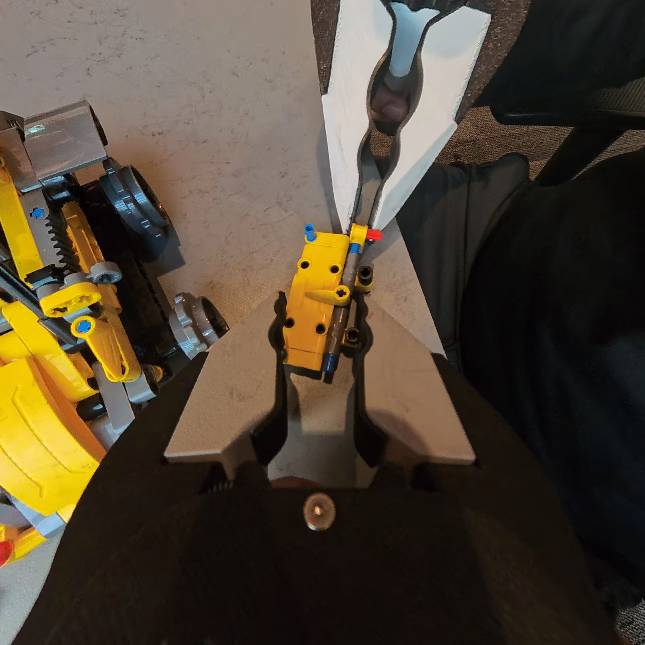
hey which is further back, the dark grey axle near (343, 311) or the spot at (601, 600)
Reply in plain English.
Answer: The spot at (601, 600).
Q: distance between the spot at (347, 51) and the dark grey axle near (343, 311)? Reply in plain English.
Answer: 4.6 inches
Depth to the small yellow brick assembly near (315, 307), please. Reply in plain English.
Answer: 5.3 inches, roughly.
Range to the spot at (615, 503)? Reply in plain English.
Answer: Maybe 6.4 inches.
